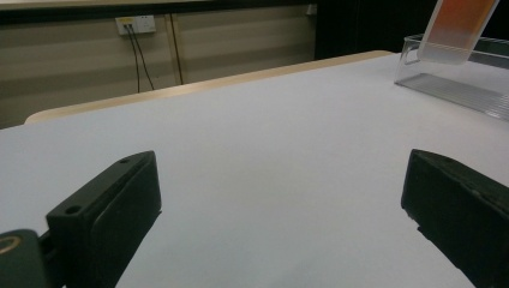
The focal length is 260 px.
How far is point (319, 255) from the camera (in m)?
0.176
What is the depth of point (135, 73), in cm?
132.8
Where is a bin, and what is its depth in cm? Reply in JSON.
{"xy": [455, 78], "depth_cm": 36.1}
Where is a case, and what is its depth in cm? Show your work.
Location: (459, 30)
Edge pixels: (431, 19), (479, 38)
Size in the image = sqrt((479 - 431)^2 + (38 - 19)^2) = 52 px
True size ≈ 7.5 cm
Distance from the camera = focal length * true size / size in the image = 260 * 7.5 / 52 = 37.5 cm
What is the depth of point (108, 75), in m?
1.265
